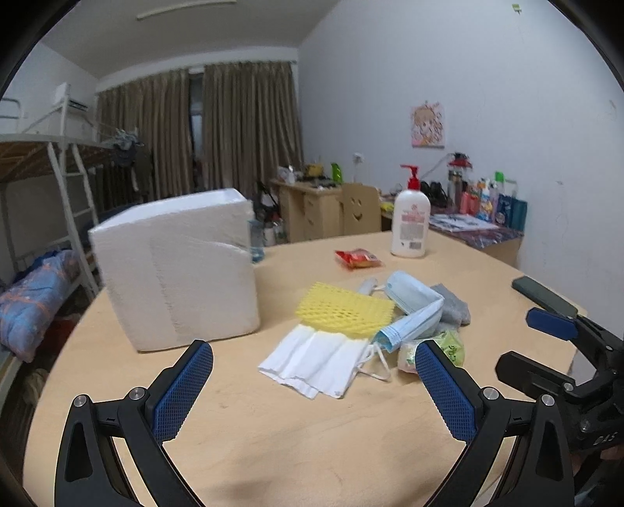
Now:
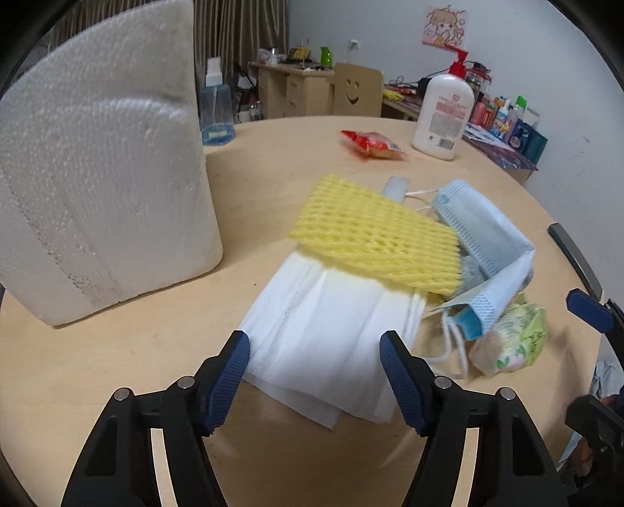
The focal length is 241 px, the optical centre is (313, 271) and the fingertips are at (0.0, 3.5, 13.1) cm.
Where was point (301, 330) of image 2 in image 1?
[300, 355]
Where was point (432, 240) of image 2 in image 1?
[375, 308]
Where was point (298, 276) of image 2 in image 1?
[301, 334]
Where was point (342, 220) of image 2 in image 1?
[321, 304]
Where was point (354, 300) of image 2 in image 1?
[329, 343]
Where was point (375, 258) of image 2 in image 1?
[338, 321]
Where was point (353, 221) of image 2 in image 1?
[327, 304]
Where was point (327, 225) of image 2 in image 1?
[313, 307]
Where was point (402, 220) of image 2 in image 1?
[358, 301]
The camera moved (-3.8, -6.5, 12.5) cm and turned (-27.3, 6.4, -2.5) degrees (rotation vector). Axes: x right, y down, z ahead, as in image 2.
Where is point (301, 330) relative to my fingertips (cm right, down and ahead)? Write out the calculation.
Match in image 1: (300, 355)
Lens distortion: small
Without the rotation = (300, 355) rotated by (27.3, -6.4, 2.5) degrees = (272, 236)
Parallax in y = 236 - 330 = -94 px
Pixels from centre = 236 - 271 = -35 px
Depth = (focal length * move down - pixels from centre * move ahead) / parallax = (241 * (-6.5) - (-35) * 12.5) / (-94) = (-1566.5 - (-437.5)) / (-94) = -1129 / (-94) = 12.0 cm
Right of the camera = (x - centre x) * depth / focal length = (301 - 313) * 12.0 / 241 = -0.6 cm
Down from the camera = (y - centre y) * depth / focal length = (330 - 271) * 12.0 / 241 = 2.9 cm
Offset = (right, down, depth) - fingertips = (-0.6, 2.9, 12.0) - (0.0, 3.5, 13.1) = (-0.6, -0.6, -1.1) cm
Between the fingers? yes
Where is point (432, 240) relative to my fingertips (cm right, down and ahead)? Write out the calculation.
Match in image 1: (375, 308)
Lens distortion: too large to triangulate
Depth by eye ~ 14.9 cm
Right of the camera ~ 8.1 cm
Down from the camera ~ -2.1 cm
Offset = (right, down, depth) - fingertips = (8.1, -2.1, 14.9) - (0.0, 3.5, 13.1) = (8.1, -5.6, 1.8) cm
Between the fingers? no
